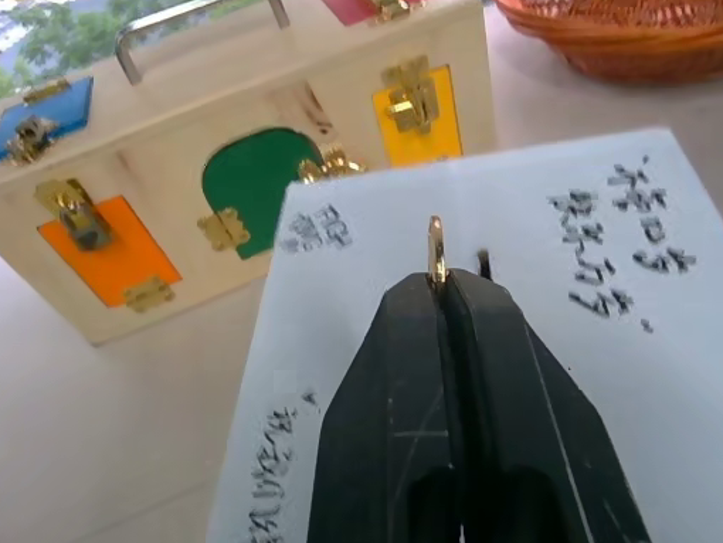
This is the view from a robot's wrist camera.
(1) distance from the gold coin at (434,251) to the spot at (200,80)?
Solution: It's about 22.4 cm.
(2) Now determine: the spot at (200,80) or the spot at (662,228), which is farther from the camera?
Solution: The spot at (200,80) is deeper.
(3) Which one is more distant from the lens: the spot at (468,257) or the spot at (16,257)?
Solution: Farther: the spot at (16,257)
